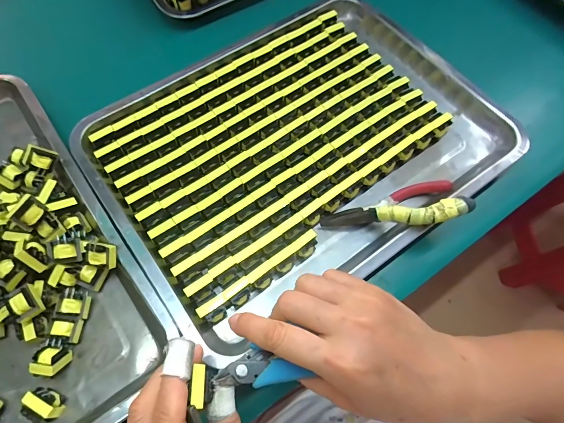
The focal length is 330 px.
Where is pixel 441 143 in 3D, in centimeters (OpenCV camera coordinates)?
(17.0, -7.2, 38.1)

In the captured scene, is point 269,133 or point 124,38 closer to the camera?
point 269,133

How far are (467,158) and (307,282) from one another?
0.25 metres

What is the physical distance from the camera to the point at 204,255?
27.7 cm

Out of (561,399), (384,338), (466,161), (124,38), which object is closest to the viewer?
(384,338)

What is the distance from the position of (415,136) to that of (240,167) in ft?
0.59

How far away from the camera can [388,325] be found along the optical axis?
7.76 inches

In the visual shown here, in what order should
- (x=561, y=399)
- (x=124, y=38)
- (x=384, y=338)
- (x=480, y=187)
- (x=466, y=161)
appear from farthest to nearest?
(x=124, y=38), (x=466, y=161), (x=480, y=187), (x=561, y=399), (x=384, y=338)

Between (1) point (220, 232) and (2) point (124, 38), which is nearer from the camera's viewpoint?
(1) point (220, 232)

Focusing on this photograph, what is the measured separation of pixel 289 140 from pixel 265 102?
52mm

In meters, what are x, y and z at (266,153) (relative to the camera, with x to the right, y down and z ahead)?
(-0.017, -0.057, 0.334)

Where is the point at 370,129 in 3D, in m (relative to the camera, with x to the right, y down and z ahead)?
(0.089, -0.083, 0.357)

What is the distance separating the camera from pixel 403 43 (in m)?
0.44

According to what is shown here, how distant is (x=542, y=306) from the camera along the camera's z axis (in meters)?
1.20

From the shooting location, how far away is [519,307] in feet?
4.00

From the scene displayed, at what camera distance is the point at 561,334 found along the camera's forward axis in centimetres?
27.1

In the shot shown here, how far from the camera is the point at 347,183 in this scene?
0.32m

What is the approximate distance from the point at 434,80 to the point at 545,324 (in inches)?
47.59

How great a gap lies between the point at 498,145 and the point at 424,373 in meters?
0.28

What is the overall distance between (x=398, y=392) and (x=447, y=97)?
34.1 centimetres

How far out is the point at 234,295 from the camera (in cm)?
26.4

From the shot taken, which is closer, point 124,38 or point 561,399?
point 561,399

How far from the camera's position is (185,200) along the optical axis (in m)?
0.30
